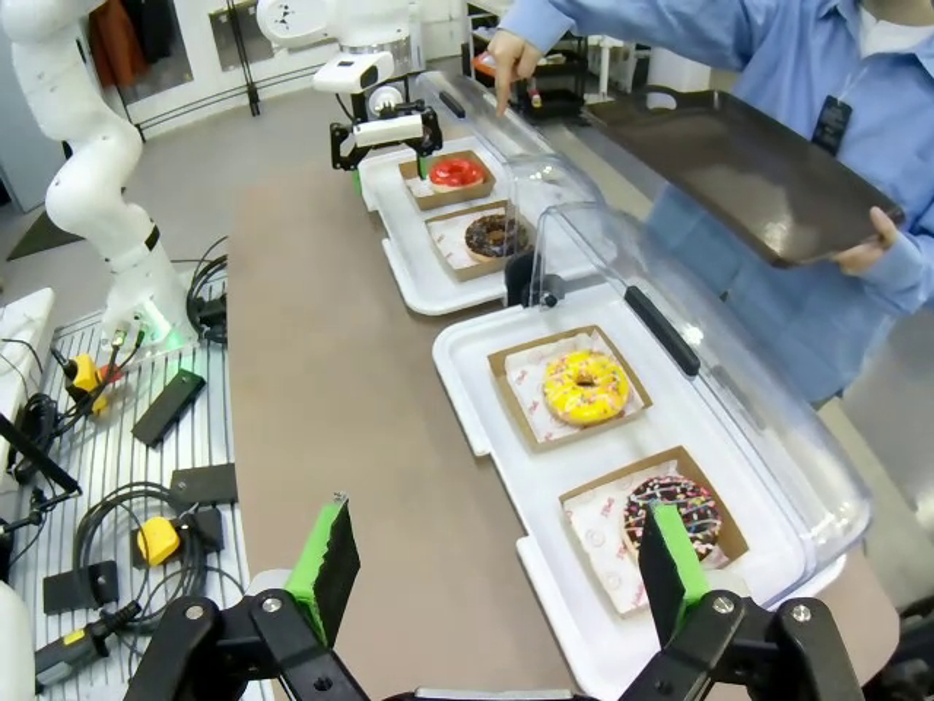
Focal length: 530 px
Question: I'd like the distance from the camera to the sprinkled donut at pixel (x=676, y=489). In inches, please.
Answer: 18.0 inches

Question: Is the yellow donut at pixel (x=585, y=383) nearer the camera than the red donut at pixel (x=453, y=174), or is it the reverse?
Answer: The yellow donut

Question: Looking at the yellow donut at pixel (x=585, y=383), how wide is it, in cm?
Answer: 9.0 centimeters

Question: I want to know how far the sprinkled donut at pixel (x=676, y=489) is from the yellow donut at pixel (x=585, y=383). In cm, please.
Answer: 15.6 centimeters

